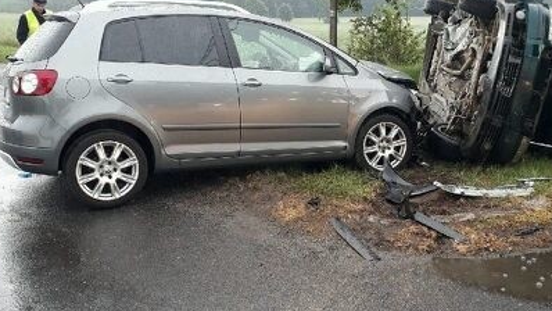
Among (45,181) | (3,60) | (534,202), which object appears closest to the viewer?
(534,202)

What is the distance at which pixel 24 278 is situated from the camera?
4114mm

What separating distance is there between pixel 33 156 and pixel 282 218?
2.01m

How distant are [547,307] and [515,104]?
252cm

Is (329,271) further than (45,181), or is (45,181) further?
(45,181)

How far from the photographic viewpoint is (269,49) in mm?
5768

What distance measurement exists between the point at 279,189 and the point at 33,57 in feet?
7.53

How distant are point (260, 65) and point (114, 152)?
1.45 metres

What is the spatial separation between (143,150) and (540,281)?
3.30m

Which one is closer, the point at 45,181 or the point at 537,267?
the point at 537,267

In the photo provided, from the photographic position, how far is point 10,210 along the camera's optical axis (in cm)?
542

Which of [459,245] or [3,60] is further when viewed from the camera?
[3,60]

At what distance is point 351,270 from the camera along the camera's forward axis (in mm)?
4130

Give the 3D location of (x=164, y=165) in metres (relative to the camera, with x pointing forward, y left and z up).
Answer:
(5.49, 0.95, -0.09)

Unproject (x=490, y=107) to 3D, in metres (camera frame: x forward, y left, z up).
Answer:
(5.66, -1.98, 0.44)

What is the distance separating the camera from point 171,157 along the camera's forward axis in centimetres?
548

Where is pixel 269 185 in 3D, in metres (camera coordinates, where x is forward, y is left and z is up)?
(5.81, 0.05, -0.27)

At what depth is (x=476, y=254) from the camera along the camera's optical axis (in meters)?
4.34

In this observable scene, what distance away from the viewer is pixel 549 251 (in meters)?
4.41

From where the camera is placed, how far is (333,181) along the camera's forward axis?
18.9 ft

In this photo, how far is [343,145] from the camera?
6031mm

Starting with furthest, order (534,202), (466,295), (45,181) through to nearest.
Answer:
(45,181) → (534,202) → (466,295)

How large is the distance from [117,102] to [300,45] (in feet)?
5.76
